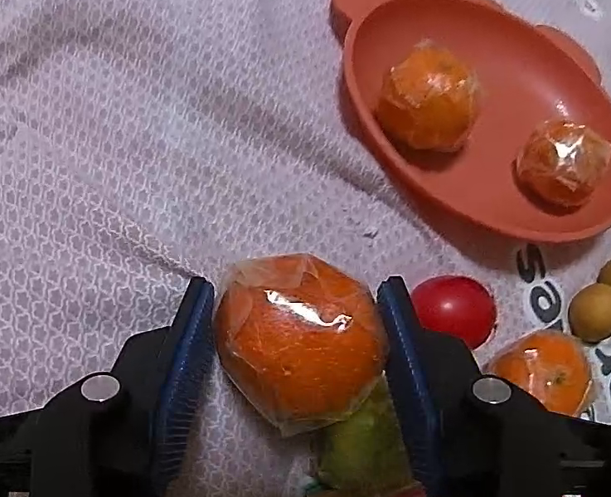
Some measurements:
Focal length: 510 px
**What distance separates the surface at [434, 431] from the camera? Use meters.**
0.078 meters

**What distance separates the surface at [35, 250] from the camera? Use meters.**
0.125 meters

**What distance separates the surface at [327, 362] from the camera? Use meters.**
0.104 meters

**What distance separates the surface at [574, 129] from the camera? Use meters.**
0.201 meters

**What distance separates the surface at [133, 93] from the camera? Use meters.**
0.158 meters

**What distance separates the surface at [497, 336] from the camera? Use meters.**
0.192 meters

